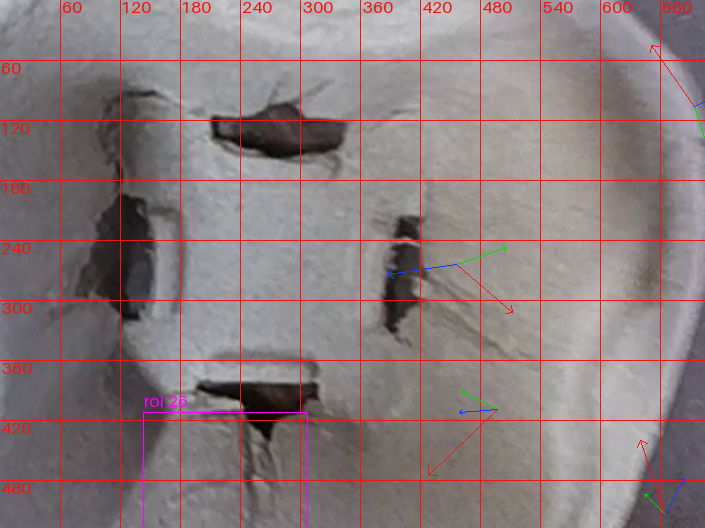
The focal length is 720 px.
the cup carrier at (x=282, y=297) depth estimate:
4.9 in
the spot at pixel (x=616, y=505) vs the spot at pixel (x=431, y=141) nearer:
the spot at pixel (x=616, y=505)
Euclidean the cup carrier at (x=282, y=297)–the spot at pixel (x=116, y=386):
1.3 in
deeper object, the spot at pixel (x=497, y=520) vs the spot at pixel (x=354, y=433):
the spot at pixel (x=354, y=433)
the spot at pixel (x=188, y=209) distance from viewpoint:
4.6 in
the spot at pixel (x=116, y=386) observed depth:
4.7 in
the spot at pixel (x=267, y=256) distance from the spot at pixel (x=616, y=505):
2.7 in
